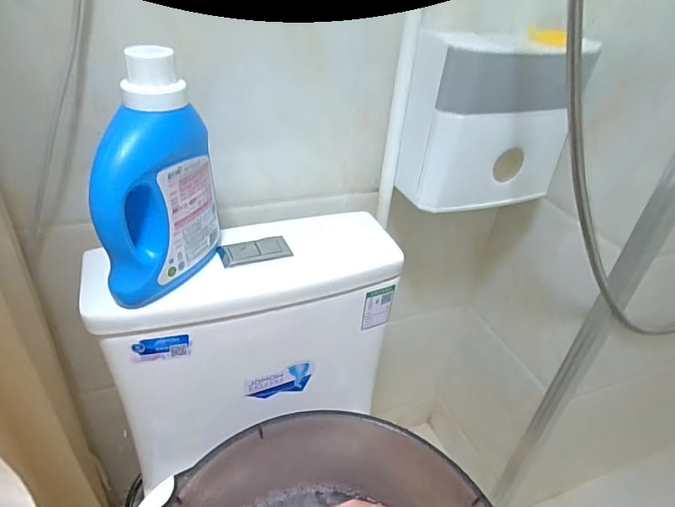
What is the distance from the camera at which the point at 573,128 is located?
0.500m

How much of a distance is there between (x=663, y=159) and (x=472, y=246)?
0.403 meters

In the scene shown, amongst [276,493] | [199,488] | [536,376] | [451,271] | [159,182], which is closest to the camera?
[159,182]

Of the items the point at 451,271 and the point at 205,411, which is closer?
the point at 205,411

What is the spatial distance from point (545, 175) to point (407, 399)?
27.22 inches

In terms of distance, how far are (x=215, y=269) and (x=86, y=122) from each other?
219 mm

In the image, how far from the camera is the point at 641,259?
0.657 m

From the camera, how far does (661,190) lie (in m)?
0.614

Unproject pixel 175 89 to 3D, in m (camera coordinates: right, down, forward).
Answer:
(-0.148, -0.150, 0.425)

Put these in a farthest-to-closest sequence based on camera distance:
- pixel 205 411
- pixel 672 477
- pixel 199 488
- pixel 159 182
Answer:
pixel 672 477, pixel 205 411, pixel 199 488, pixel 159 182

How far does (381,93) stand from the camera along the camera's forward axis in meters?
0.649

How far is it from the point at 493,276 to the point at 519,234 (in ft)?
0.382

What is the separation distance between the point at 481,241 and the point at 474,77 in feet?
1.517

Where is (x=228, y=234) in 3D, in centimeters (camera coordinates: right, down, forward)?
(-13.8, -2.4, 59.0)

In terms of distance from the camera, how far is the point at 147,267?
450 mm

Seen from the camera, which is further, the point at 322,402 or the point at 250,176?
the point at 322,402

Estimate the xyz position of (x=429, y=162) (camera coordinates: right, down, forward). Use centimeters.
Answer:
(12.0, -11.9, 60.8)

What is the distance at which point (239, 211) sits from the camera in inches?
25.74

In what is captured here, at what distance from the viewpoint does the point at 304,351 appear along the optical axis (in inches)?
28.67

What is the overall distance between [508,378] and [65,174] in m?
0.840

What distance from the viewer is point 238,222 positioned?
25.94 inches

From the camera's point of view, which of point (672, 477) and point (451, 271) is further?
point (672, 477)

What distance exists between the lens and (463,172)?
2.021 feet
